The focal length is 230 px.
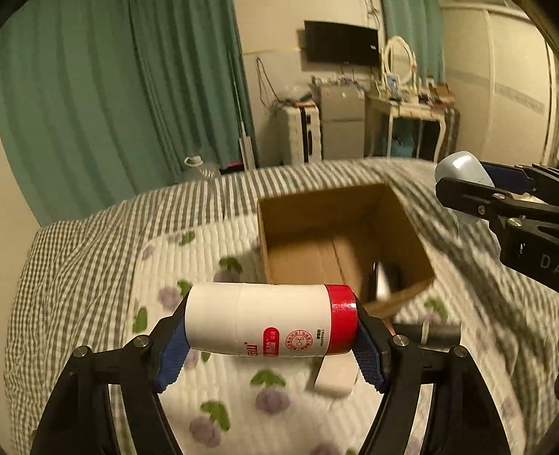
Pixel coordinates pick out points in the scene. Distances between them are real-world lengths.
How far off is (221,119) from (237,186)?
67.13 inches

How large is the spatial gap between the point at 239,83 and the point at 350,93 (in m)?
0.960

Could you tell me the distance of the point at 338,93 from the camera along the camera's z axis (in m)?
1.524

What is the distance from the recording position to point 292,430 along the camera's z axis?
191 millimetres

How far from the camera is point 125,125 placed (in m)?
1.229

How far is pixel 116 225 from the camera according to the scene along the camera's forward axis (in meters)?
0.466

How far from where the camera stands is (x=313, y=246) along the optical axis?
15.77 inches

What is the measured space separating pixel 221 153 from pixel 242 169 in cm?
27.9

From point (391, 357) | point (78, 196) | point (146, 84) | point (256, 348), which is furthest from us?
point (146, 84)

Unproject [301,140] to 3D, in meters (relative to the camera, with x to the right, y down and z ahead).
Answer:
(0.175, -0.683, 1.693)

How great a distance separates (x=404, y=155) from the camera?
183.6 centimetres

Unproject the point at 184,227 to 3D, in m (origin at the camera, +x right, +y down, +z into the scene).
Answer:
(-0.201, -0.001, 0.451)

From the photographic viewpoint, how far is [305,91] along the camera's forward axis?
1.544 metres

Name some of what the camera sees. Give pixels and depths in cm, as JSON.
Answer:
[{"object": "white block", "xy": [334, 379], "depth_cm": 23.5}, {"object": "bed stand green curtains", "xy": [112, 93], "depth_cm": 102.1}, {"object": "floral quilt", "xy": [204, 249], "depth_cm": 40.7}, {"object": "red cap", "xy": [343, 319], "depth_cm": 8.9}, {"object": "open cardboard box", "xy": [404, 219], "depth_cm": 30.5}]

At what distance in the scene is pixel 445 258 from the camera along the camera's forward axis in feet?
1.103

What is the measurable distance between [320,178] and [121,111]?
1.534m

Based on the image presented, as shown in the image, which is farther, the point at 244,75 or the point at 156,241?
the point at 244,75

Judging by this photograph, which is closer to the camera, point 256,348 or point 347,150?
point 256,348
